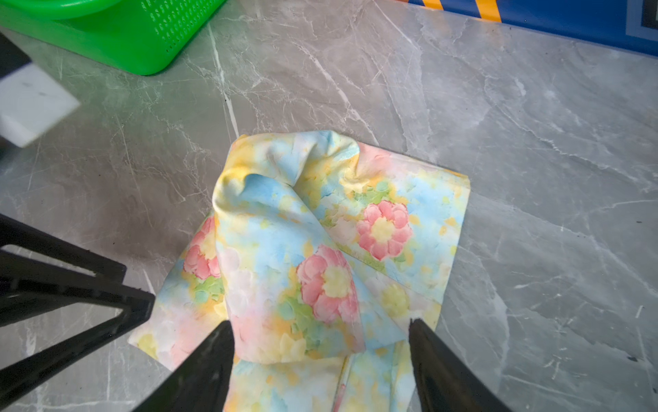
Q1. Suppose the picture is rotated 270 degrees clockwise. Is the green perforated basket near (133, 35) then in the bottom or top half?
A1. bottom

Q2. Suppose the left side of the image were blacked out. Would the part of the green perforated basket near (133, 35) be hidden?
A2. yes

